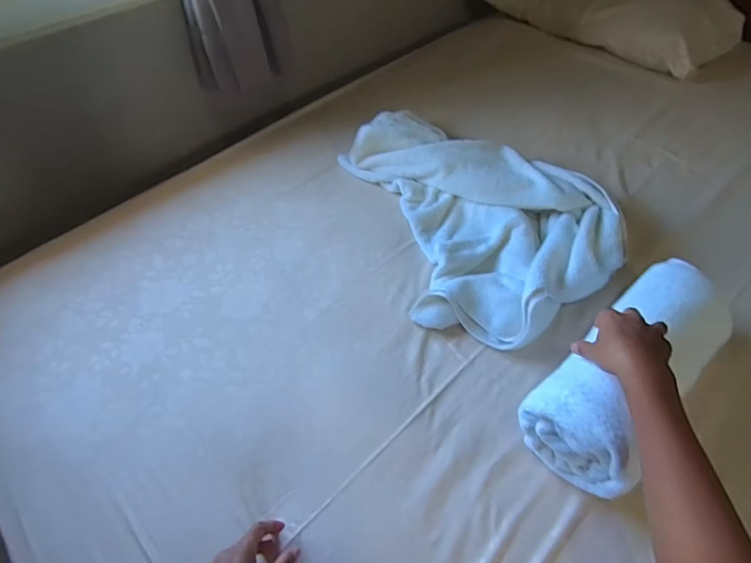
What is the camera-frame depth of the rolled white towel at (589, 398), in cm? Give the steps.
Edge pixels: (717, 291), (549, 469)
Actual size across the line of sight: about 31.3 cm
Size in the image = sqrt((717 - 549)^2 + (469 - 291)^2) = 245 px
Focal length: about 450 px
Depth = focal length * actual size / size in the image = 450 * 31.3 / 245 = 57.5 cm
